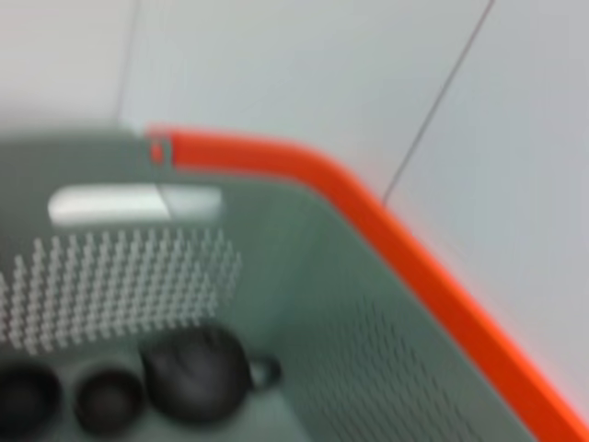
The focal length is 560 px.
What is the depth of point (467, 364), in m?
0.313
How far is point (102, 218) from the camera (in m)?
0.350
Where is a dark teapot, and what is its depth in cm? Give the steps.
Location: (199, 379)
Endpoints: (190, 329), (229, 415)
Size in the image = √((229 − 190)² + (415 − 329)²) = 94 px
Actual size ≈ 6.7 cm
Depth = focal length × actual size / size in the image = 560 × 6.7 / 94 = 39.9 cm
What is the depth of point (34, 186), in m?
0.306
